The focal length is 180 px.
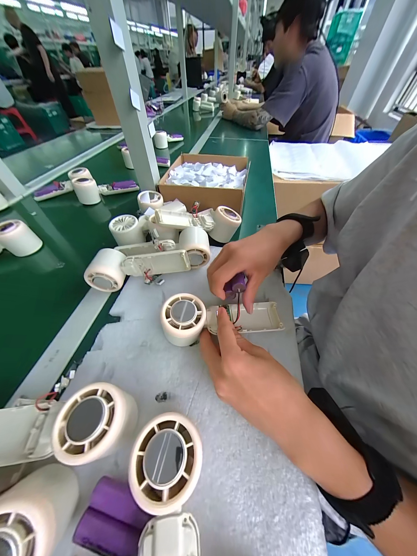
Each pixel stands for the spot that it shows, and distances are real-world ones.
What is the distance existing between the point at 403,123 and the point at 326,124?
3.923 feet

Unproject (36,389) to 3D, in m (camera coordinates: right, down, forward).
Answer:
(-0.213, 0.139, 0.221)

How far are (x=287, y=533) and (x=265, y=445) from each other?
2.12 inches

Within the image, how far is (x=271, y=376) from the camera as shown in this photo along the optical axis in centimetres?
16.5

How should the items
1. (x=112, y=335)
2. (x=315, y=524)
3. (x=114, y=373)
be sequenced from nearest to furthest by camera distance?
1. (x=315, y=524)
2. (x=114, y=373)
3. (x=112, y=335)

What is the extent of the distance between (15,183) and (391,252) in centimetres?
85.5

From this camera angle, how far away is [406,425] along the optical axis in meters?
0.158

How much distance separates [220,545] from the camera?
145mm

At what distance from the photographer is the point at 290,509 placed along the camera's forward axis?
15.6 centimetres

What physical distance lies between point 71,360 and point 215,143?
3.383 feet

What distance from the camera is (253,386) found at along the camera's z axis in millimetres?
162

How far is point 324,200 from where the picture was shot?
0.331m

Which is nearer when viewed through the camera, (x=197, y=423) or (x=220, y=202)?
(x=197, y=423)

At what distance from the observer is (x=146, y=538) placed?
126 millimetres

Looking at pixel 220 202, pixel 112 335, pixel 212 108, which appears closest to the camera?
pixel 112 335

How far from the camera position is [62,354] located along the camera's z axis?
0.810 feet

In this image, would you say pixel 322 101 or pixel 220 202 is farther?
pixel 322 101

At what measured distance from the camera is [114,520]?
0.144 meters

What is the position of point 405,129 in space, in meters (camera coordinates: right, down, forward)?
(1.621, -1.226, 1.463)

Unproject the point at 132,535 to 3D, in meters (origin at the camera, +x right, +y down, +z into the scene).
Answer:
(-0.059, 0.200, 0.138)

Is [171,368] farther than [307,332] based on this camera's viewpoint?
No

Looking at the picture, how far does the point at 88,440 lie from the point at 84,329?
6.49 inches

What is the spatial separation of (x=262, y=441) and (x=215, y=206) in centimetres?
41.5
